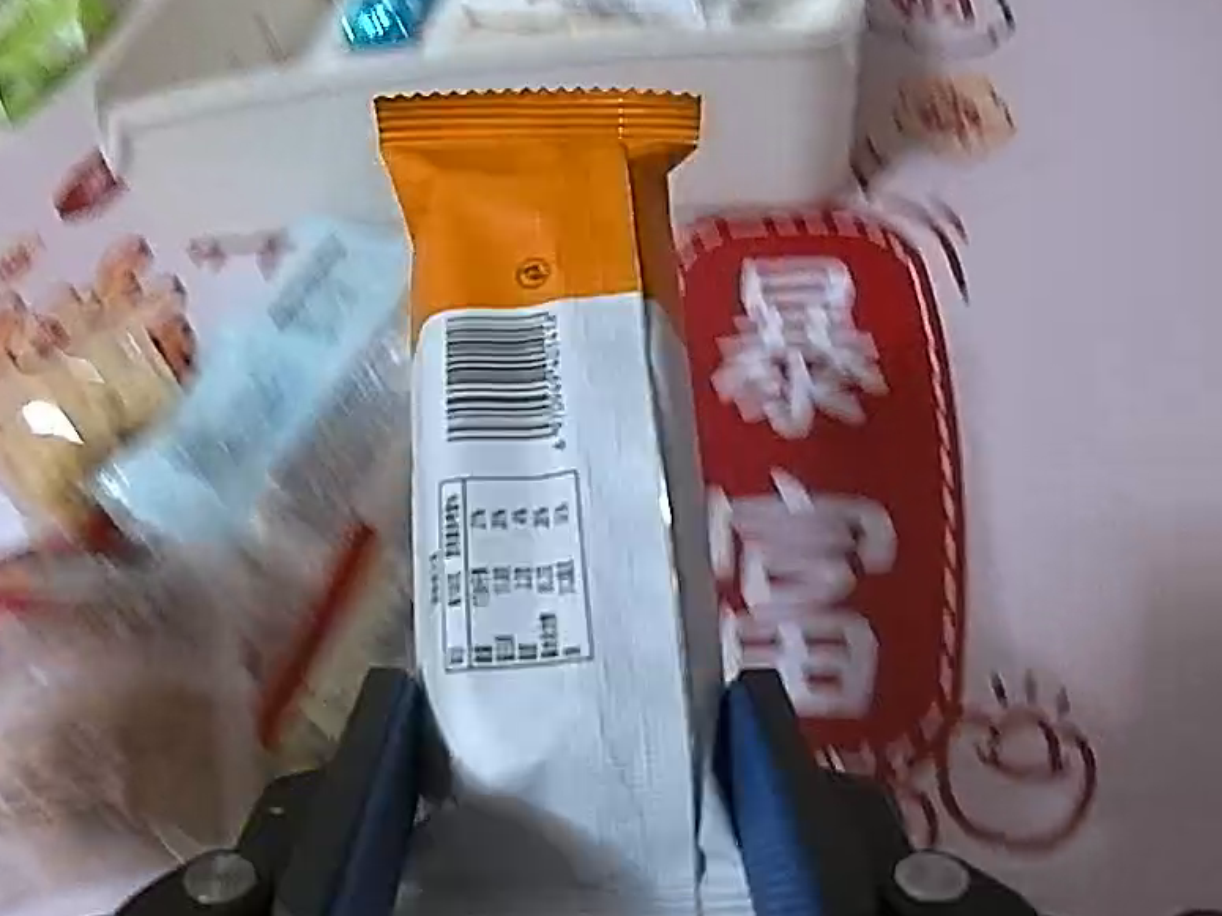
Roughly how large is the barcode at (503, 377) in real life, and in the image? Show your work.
Real size ≈ 1.5 cm
Opposite edges: (444, 380), (559, 375)
Size in the image = sqrt((559 - 444)^2 + (380 - 375)^2) = 115 px
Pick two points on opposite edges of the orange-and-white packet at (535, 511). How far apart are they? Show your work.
Real size ≈ 3.8 cm
Opposite edges: (413, 516), (702, 506)
Size in the image = sqrt((702 - 413)^2 + (516 - 506)^2) = 289 px
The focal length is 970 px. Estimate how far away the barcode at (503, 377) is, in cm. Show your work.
Distance = focal length * real size / size in the image = 970 * 1.5 / 115 = 12.7 cm
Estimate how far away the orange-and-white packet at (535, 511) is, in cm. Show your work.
Distance = focal length * real size / size in the image = 970 * 3.8 / 289 = 12.8 cm
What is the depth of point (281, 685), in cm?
24.7
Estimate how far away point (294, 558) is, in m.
0.267
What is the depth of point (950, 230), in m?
0.318
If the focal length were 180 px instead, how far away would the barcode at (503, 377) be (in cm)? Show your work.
Distance = focal length * real size / size in the image = 180 * 1.5 / 115 = 2.3 cm
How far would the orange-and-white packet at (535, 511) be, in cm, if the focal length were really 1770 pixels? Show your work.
Distance = focal length * real size / size in the image = 1770 * 3.8 / 289 = 23.3 cm
